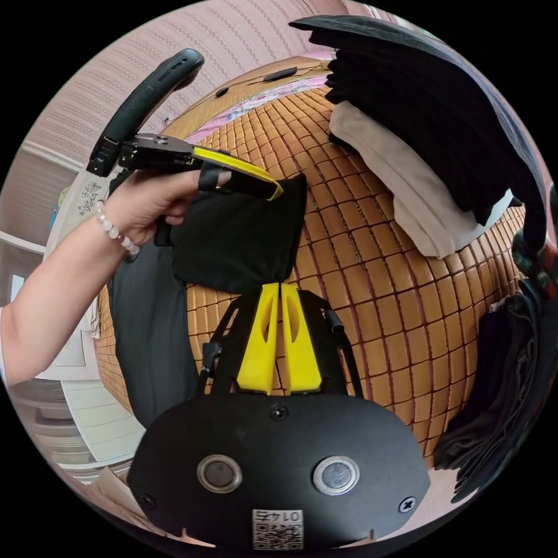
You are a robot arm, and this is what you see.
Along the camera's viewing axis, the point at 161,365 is 0.244 m out.
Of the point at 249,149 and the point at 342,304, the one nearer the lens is the point at 342,304.
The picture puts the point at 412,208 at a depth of 0.112 m.
